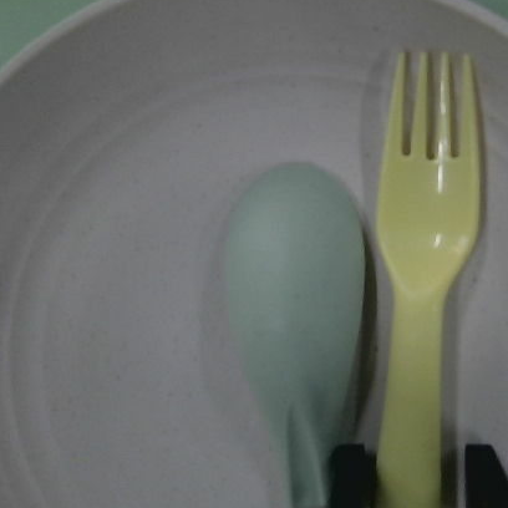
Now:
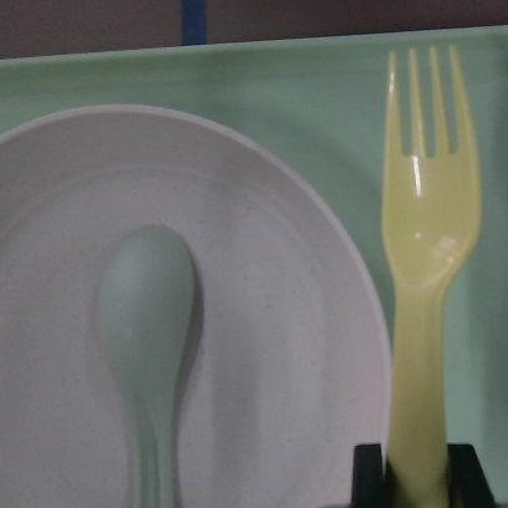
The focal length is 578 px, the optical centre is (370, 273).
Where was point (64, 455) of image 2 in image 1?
[168, 499]
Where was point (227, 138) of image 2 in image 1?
[444, 10]
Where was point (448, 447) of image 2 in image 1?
on the gripper
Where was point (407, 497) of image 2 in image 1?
moved
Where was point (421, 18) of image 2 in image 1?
out of view
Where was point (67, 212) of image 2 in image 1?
[164, 147]
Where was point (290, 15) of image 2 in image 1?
out of view
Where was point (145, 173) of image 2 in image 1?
[283, 84]
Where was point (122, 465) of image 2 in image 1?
out of view
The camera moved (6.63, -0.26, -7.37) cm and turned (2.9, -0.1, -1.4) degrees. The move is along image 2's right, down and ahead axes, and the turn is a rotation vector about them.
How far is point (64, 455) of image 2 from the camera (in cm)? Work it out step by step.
In image 1: (168, 499)
Lens distortion: small
With the camera's turn undone = (168, 499) rotated by (-2.9, 0.1, 1.4) degrees = (159, 528)
Parallax in x = 159 − 64 = 95 px
Pixels from centre = 159 − 370 = -211 px
Depth = (focal length × move right − pixels from centre × move ahead) ÷ parallax = (578 × 6.63 − (-211) × (-7.37)) ÷ 95 = (3832.14 − 1555.07) ÷ 95 = 2277.07 ÷ 95 = 24.0 cm
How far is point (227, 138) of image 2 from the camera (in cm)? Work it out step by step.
In image 1: (444, 10)
Lens distortion: small
With the camera's turn undone = (444, 10) rotated by (-2.9, 0.1, 1.4) degrees = (449, 46)
Parallax in x = 449 − 227 = 222 px
Pixels from centre = 449 − 370 = 79 px
Depth = (focal length × move right − pixels from centre × move ahead) ÷ parallax = (578 × 6.63 − 79 × (-7.37)) ÷ 222 = (3832.14 − (-582.23)) ÷ 222 = 4414.37 ÷ 222 = 19.9 cm
